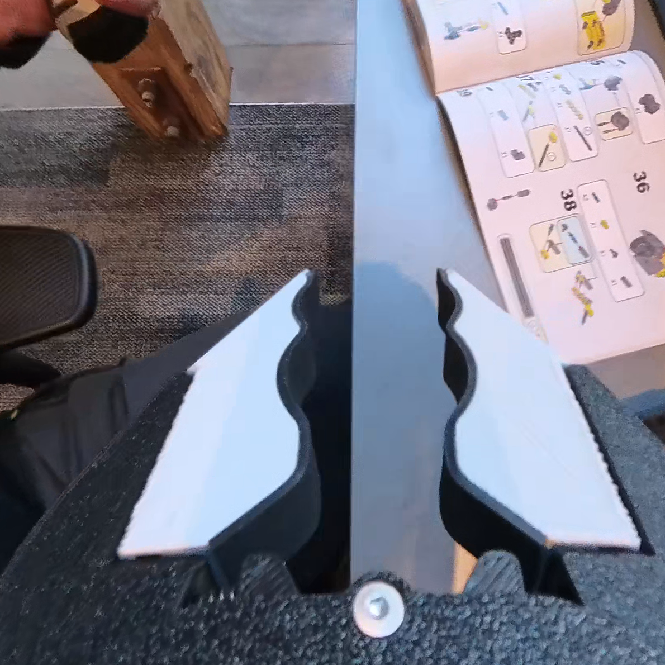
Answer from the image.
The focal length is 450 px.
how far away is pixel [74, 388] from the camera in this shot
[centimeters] 37.7
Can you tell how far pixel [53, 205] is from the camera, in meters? 1.095
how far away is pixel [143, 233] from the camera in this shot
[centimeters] 105.1
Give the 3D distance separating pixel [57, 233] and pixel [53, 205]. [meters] 0.927
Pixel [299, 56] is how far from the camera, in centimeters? 108.8
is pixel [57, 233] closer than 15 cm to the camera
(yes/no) no
